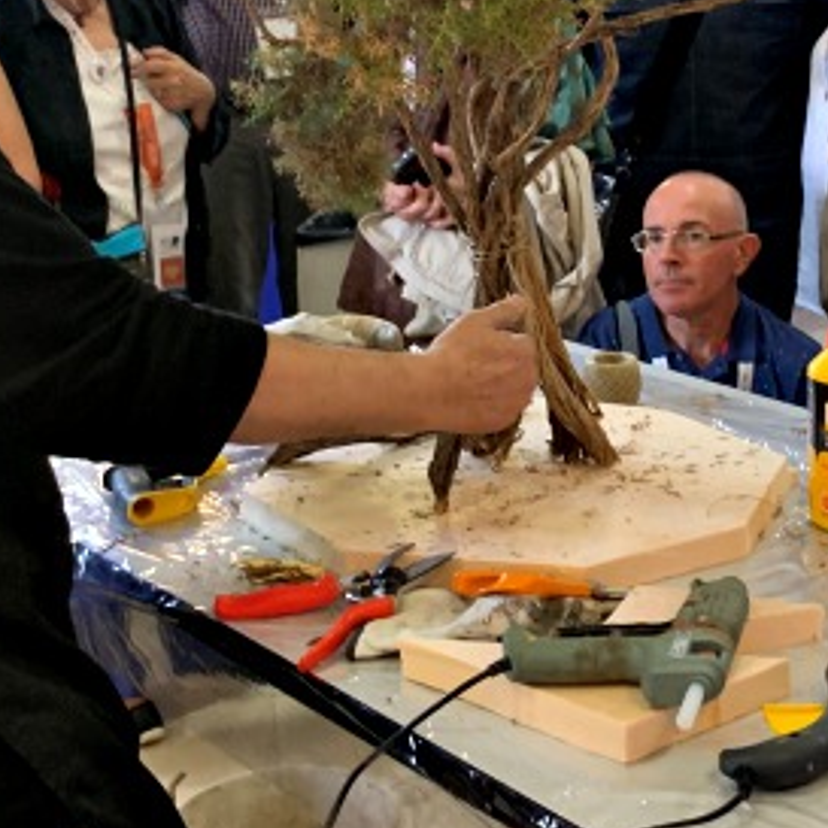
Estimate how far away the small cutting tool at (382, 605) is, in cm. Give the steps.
Edges: (301, 670), (448, 552)
Physical size parallel to the image plane ~ 15.9 cm
Apparent size = sqrt((448 - 301)**2 + (670 - 552)**2) = 189 px
Focal length ~ 1560 px
Depth = focal length * physical size / apparent size = 1560 * 15.9 / 189 = 131.2 cm
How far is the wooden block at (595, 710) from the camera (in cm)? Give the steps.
Edges: (400, 673), (788, 693)
Physical size parallel to the image plane ~ 27.3 cm
Apparent size = sqrt((788 - 400)**2 + (693 - 673)**2) = 389 px
Depth = focal length * physical size / apparent size = 1560 * 27.3 / 389 = 109.5 cm
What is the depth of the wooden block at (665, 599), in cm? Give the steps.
Edges: (620, 601), (823, 636)
Physical size parallel to the image plane ~ 15.8 cm
Apparent size = sqrt((823 - 620)**2 + (636 - 601)**2) = 206 px
Depth = focal length * physical size / apparent size = 1560 * 15.8 / 206 = 119.7 cm
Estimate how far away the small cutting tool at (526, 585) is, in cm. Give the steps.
Edges: (451, 590), (622, 592)
Physical size parallel to the image plane ~ 14.2 cm
Apparent size = sqrt((622 - 451)**2 + (592 - 590)**2) = 171 px
Depth = focal length * physical size / apparent size = 1560 * 14.2 / 171 = 129.5 cm
